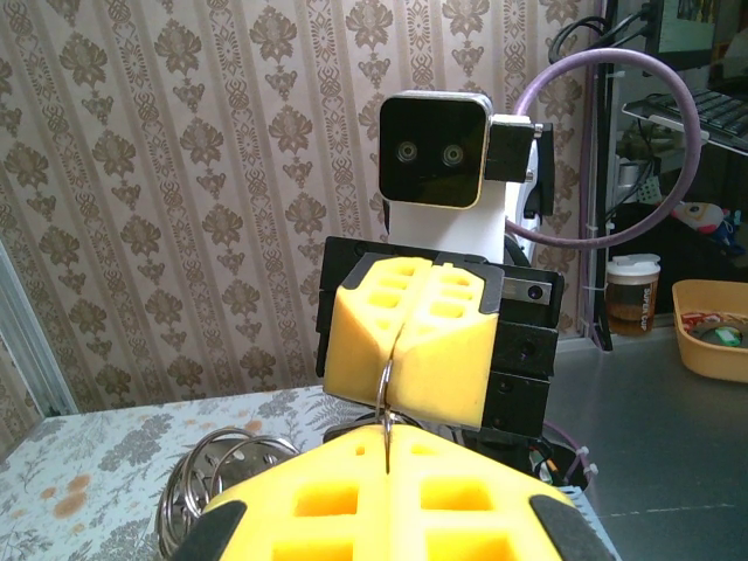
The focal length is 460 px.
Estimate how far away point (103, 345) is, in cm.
84.1
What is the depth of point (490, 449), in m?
0.513
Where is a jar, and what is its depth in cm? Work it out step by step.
Pixel: (632, 292)
Opposite edges: (630, 324), (634, 255)
Span in pixels = sqrt((634 - 630)^2 + (324 - 255)^2) = 69 px
True span ≈ 12.3 cm
Depth = focal length * true span / span in pixels = 460 * 12.3 / 69 = 82.0 cm
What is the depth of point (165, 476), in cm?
64.2
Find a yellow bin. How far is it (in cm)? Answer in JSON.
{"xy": [714, 327], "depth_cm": 77.1}
